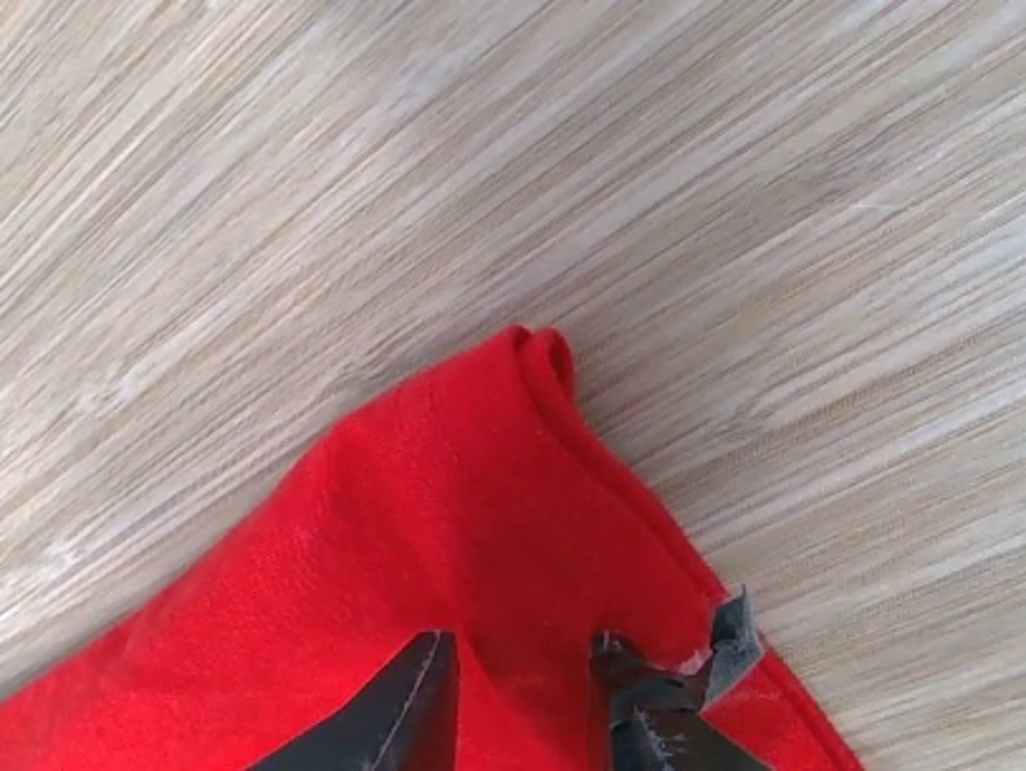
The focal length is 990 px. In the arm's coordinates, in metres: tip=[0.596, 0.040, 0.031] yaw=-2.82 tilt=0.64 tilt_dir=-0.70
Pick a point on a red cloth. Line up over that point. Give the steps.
Red cloth: pixel (463, 506)
Spot straight below the gripper: (529, 644)
Gap right in the picture ≈ -0.010 m
Gap up in the picture ≈ 0.021 m
Picture right, in the arm's axes = (cos(yaw), sin(yaw)) = (cos(-2.82), sin(-2.82)) = (-0.949, -0.316)
Picture up, in the arm's axes = (-sin(yaw), cos(yaw)) = (0.316, -0.949)
Move = gap right · picture right + gap up · picture up = -0.010 · (-0.949, -0.316) + 0.021 · (0.316, -0.949) = (0.016, -0.017) m
Goal = tip + move = (0.596, 0.040) + (0.016, -0.017) = (0.612, 0.023) m
Distance to move = √(0.016² + (-0.017)²) = 0.023 m
Lined up to begin with (within 0.02 m)? 0.023 ≥ 0.02, so no
